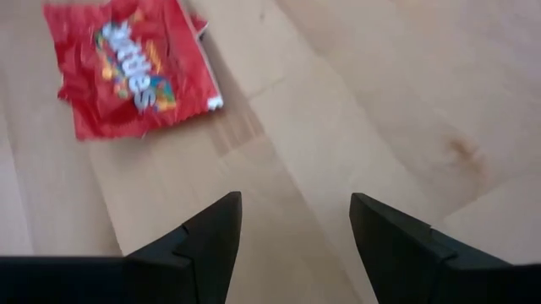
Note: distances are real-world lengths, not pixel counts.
The direct distance between pixel 126,220 and pixel 377,45 works out to 16 centimetres.
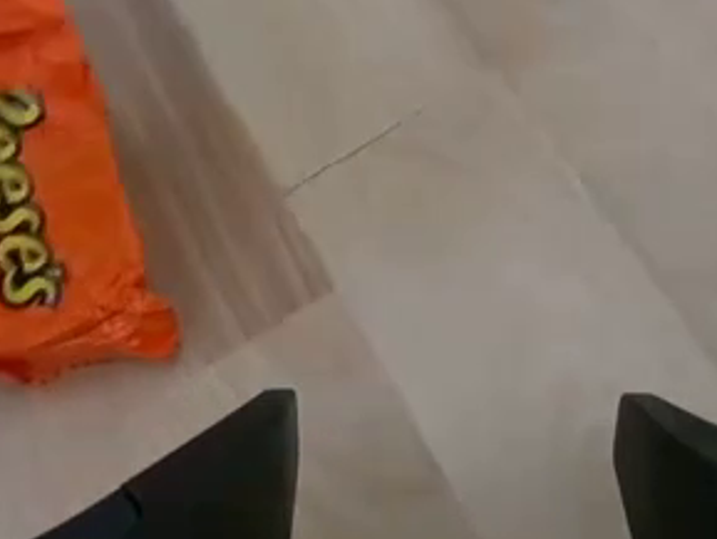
The direct distance between pixel 269,401 and pixel 93,299 works out to 5 centimetres.
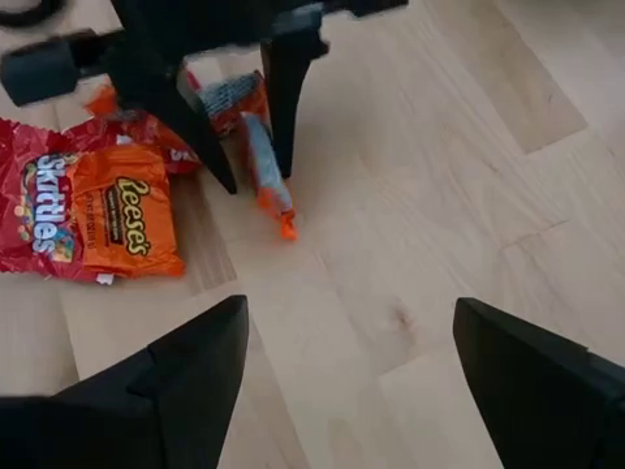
The direct distance between pixel 488,326 and pixel 387,250 works out to 15 centimetres.
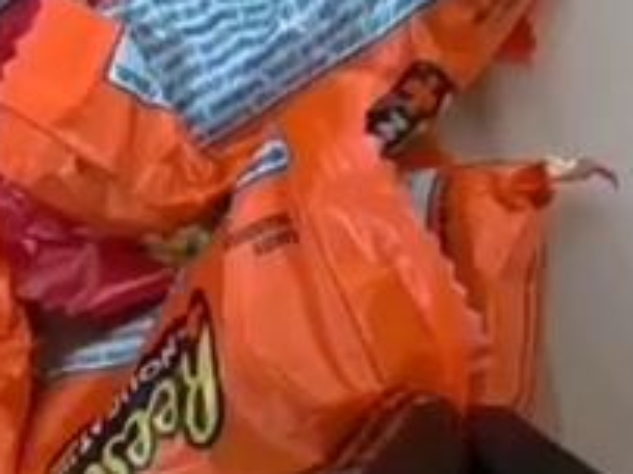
The direct distance between pixel 42,291 and pixel 509,328 works out to 6 centimetres.
